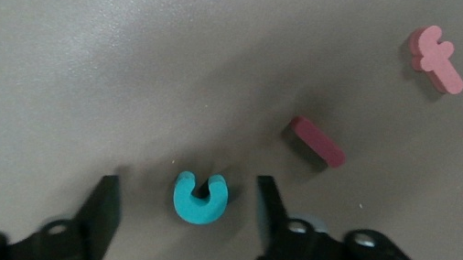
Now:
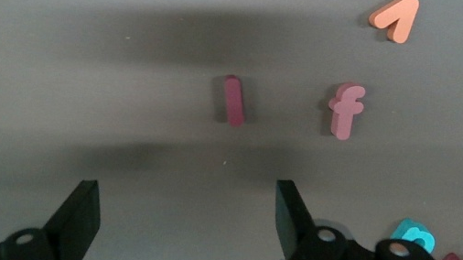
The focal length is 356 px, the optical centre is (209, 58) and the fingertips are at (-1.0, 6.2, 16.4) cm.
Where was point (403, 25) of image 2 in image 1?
out of view
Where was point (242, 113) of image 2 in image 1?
[337, 148]
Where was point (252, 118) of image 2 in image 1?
[350, 142]
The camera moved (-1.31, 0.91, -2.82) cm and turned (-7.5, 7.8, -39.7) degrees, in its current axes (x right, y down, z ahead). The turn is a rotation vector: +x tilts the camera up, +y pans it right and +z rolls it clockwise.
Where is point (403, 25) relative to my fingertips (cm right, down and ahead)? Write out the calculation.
Match in image 1: out of view, so can't triangulate
Depth by eye ≈ 19.0 cm
Right of the camera ≈ 10.5 cm
Down from the camera ≈ -1.8 cm
From the fingertips = (right, down, depth) − fingertips = (10.5, -1.8, 19.0) − (-1.0, 6.2, 16.4) = (11.5, -8.0, 2.6) cm
Would the fingertips close on that exact spot? no
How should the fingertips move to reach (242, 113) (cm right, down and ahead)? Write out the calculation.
Match in image 1: (337, 148)
Lens distortion: small
Without the rotation = (337, 148) rotated by (7.5, -7.8, 39.7) degrees = (219, 143)
Parallax in y = 143 − 113 = 30 px
Pixels from centre = 143 − 58 = 85 px
Depth = (focal length × move down − pixels from centre × move ahead) ÷ parallax = (356 × 0.91 − 85 × (-2.82)) ÷ 30 = (323.96 − (-239.7)) ÷ 30 = 563.66 ÷ 30 = 18.8 cm
Right of the camera = (x − centre x) × depth ÷ focal length = (242 − 209) × 18.8 ÷ 356 = 1.7 cm
Down from the camera = (y − centre y) × depth ÷ focal length = (113 − 58) × 18.8 ÷ 356 = 2.9 cm
From the fingertips = (right, down, depth) − fingertips = (1.7, 2.9, 18.8) − (-1.0, 6.2, 16.4) = (2.7, -3.3, 2.4) cm
Would the fingertips close on that exact spot? no
